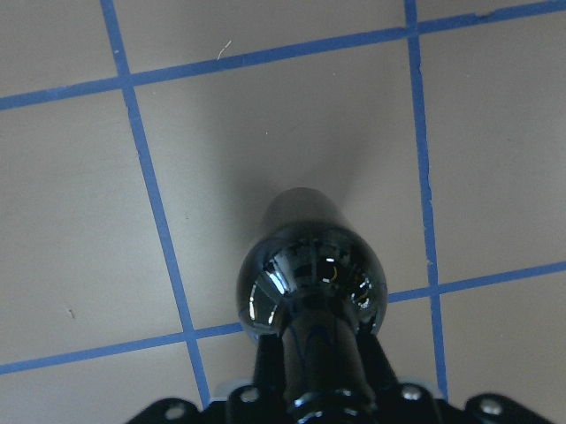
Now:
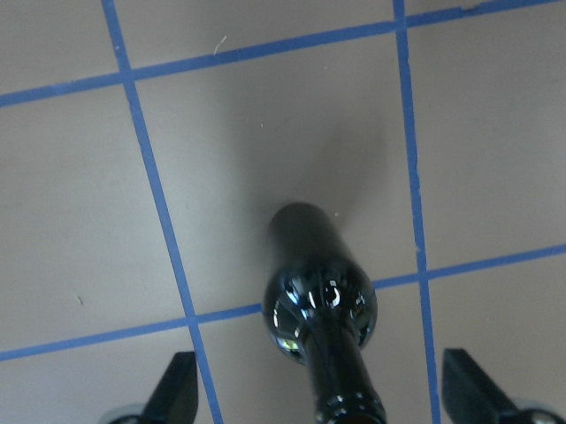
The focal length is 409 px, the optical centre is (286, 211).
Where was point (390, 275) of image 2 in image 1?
[398, 290]
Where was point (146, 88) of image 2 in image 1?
[146, 94]
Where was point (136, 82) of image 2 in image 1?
[136, 87]
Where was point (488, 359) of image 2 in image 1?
[498, 379]
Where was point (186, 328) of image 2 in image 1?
[183, 343]
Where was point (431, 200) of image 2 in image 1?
[441, 212]
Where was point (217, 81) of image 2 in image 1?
[220, 87]
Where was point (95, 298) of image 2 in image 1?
[88, 312]
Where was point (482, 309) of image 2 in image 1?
[493, 327]
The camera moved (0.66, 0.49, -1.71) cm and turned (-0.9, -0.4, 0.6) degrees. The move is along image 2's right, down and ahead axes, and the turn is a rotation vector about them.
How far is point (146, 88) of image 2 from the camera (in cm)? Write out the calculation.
In image 1: (146, 94)
Lens distortion: small
Corrected for the turn = (146, 94) rotated by (0.9, 0.4, -0.6) degrees = (147, 89)
Shift in x = 147 - 146 = 1 px, too small to triangulate
Depth ≈ 35.6 cm
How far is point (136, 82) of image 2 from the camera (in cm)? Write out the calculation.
In image 1: (136, 87)
Lens distortion: small
Corrected for the turn = (136, 87) rotated by (0.9, 0.4, -0.6) degrees = (137, 82)
Shift in x = 137 - 136 = 1 px, too small to triangulate
Depth ≈ 35.5 cm
